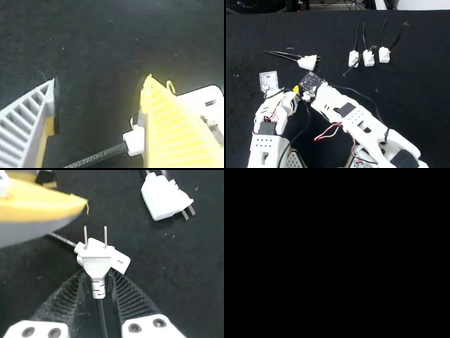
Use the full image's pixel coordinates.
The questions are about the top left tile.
What is the direct line distance between pixel x=112, y=30 and pixel x=80, y=112, in centimeters?

Roughly 5.2 centimetres in a straight line.

Give me the depth of pixel x=80, y=112. Report lengths in centimeters.

The camera is 17.9 centimetres from pixel x=80, y=112.

For this image, determine the depth of pixel x=100, y=59. Report lengths in centimeters.

The camera is 19.0 centimetres from pixel x=100, y=59.

depth from camera for pixel x=112, y=30
Report lengths in centimeters.

About 19.7 centimetres.

How far is pixel x=11, y=155 from where the picture was taken, in centimeters?

About 9.3 centimetres.

